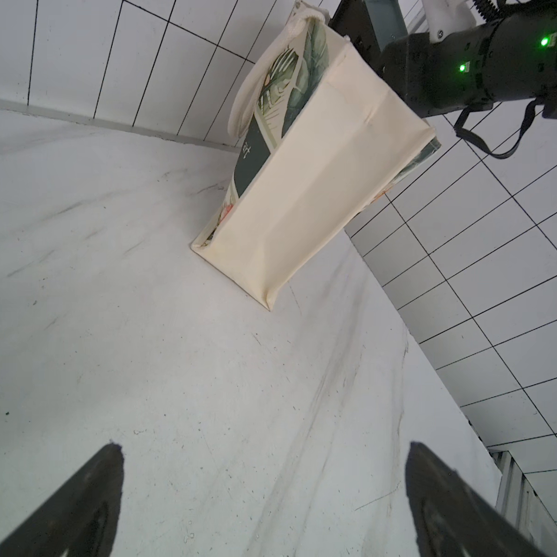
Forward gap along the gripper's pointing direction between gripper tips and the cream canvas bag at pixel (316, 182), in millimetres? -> 279 millimetres
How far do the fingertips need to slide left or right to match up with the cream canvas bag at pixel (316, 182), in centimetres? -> right: 6.5 centimetres
